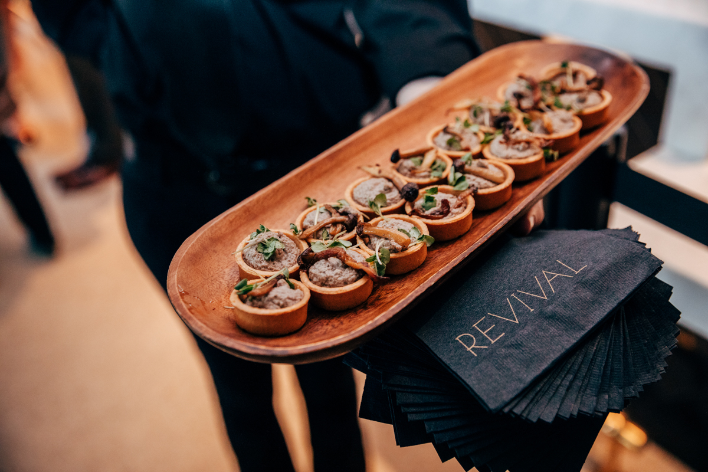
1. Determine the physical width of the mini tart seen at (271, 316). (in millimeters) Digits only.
42
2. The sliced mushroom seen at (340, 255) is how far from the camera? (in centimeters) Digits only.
40.2
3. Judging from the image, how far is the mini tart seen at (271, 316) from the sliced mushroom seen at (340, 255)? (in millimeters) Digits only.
63
